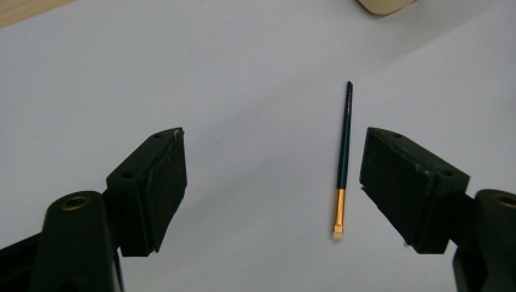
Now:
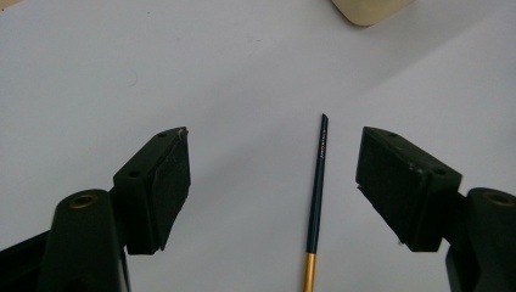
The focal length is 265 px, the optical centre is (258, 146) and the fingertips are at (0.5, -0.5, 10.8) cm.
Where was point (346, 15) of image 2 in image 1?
[365, 5]
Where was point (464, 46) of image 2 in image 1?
[466, 35]
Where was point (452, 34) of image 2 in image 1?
[455, 25]
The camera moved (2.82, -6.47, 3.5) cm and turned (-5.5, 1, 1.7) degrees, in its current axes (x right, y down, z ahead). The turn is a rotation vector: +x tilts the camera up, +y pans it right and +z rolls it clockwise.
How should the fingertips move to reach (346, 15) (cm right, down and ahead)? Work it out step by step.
Same point in image 1: (365, 5)
Lens distortion: small
With the camera's turn undone = (365, 5) rotated by (5.5, -1, -1.7) degrees = (361, -32)
Shift in y = -32 - 15 = -47 px
Pixels from centre = -32 - 146 = -178 px
Depth = (focal length * move down - pixels from centre * move ahead) / shift = (265 * (-6.47) - (-178) * 3.5) / (-47) = (-1714.55 - (-623)) / (-47) = -1091.55 / (-47) = 23.2 cm
Right of the camera ~ 7.8 cm
Down from the camera ~ -11.6 cm
From the fingertips = (right, down, depth) - fingertips = (7.8, -11.6, 23.2) - (0.5, -0.5, 10.8) = (7.3, -11.1, 12.4) cm
Is that point where the fingertips would close? no
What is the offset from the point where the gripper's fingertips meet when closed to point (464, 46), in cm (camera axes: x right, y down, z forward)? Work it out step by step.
Same point in image 1: (466, 35)
Lens distortion: small
With the camera's turn undone = (466, 35) rotated by (5.5, -1, -1.7) degrees = (464, -1)
Shift in y = -1 - 46 = -47 px
Pixels from centre = -1 - 146 = -147 px
Depth = (focal length * move down - pixels from centre * move ahead) / shift = (265 * (-6.47) - (-147) * 3.5) / (-47) = (-1714.55 - (-514.5)) / (-47) = -1200.05 / (-47) = 25.5 cm
Right of the camera ~ 20.1 cm
Down from the camera ~ -9.7 cm
From the fingertips = (right, down, depth) - fingertips = (20.1, -9.7, 25.5) - (0.5, -0.5, 10.8) = (19.6, -9.2, 14.7) cm
Is that point where the fingertips would close? no
